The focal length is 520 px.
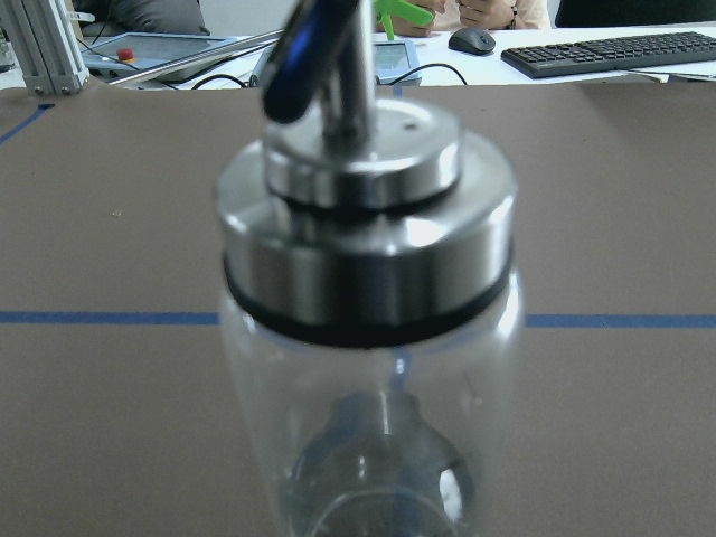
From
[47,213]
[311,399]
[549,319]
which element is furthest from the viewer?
[47,213]

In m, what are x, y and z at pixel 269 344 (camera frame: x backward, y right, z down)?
(-0.115, -0.020, 0.017)

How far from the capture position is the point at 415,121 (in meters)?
0.09

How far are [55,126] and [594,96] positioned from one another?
584 millimetres

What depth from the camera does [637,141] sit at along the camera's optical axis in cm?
48.0

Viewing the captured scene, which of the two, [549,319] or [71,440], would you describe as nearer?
[71,440]

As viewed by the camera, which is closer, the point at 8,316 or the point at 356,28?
the point at 356,28

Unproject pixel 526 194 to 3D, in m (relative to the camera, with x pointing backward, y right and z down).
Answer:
(-0.409, 0.132, -0.058)

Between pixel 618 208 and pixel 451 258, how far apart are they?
0.36 metres

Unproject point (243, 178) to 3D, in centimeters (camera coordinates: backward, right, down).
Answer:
(-8.8, -2.0, -1.5)

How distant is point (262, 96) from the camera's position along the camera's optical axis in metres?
0.07

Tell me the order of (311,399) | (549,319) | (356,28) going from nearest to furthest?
(356,28) < (311,399) < (549,319)

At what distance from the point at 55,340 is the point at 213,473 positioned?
0.14 meters

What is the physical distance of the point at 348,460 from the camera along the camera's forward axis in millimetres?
131

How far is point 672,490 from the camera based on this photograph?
213 millimetres

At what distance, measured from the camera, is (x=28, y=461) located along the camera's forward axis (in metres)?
0.23

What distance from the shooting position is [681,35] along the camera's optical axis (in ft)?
3.49

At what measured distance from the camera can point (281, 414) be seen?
0.409 ft

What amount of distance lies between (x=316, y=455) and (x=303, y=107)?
0.09 meters

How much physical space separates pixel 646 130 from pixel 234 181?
1.711 ft

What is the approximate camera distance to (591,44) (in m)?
1.03

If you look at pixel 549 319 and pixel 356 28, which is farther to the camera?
pixel 549 319

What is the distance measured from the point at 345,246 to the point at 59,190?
44.4 cm
